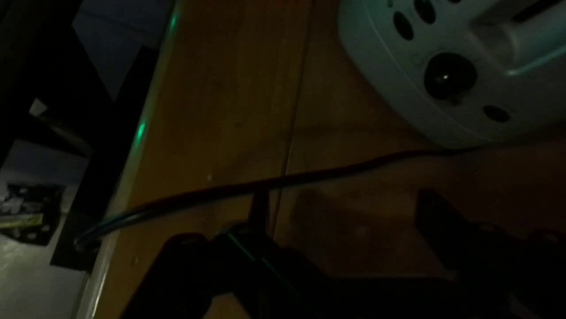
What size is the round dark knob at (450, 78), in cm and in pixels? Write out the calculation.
True span ≈ 2.5 cm
Opposite edges: (438, 54), (458, 95)
Span in pixels = √((458 - 438)² + (95 - 54)²) = 46 px
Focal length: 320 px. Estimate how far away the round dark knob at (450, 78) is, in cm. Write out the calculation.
Distance = focal length × true span / span in pixels = 320 × 2.5 / 46 = 17.4 cm
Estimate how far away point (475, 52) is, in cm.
15.9
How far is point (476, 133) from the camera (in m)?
0.202
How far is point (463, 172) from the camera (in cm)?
23.8
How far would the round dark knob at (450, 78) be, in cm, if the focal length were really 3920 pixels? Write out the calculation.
Distance = focal length × true span / span in pixels = 3920 × 2.5 / 46 = 213.0 cm
